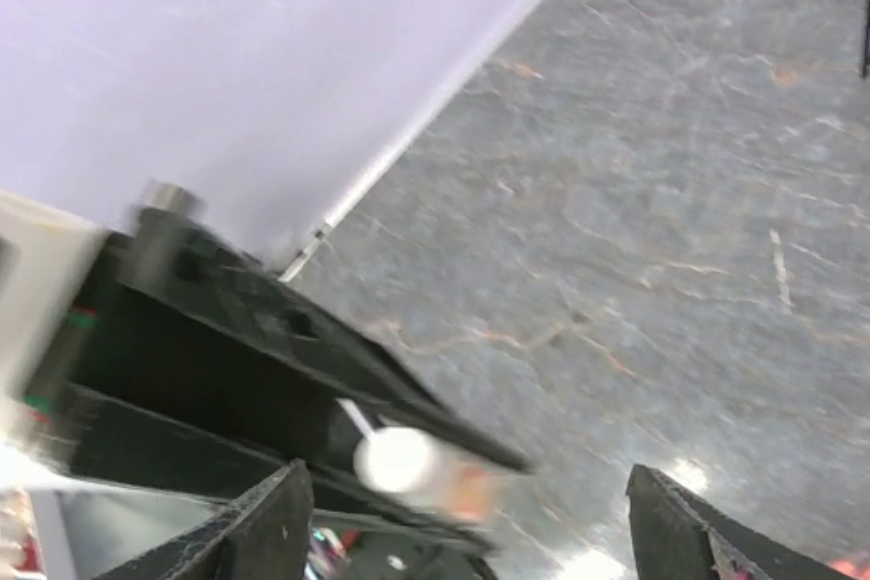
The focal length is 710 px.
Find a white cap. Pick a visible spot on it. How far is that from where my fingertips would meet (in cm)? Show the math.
Where the fingertips would meet: at (470, 482), depth ≈ 14.9 cm
White cap: at (397, 458), depth ≈ 19.3 cm
Forward = object depth - fingertip depth = 19.3 - 14.9 = 4.4 cm
Right of the fingertips ≈ -2.0 cm
Down from the fingertips ≈ 0.0 cm
Distance = √(forward² + right² + down²) = √(4.4² + (-2.0)² + 0.0²) = 4.8 cm
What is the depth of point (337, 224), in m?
0.728
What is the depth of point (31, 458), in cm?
17.1
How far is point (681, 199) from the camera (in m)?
0.567
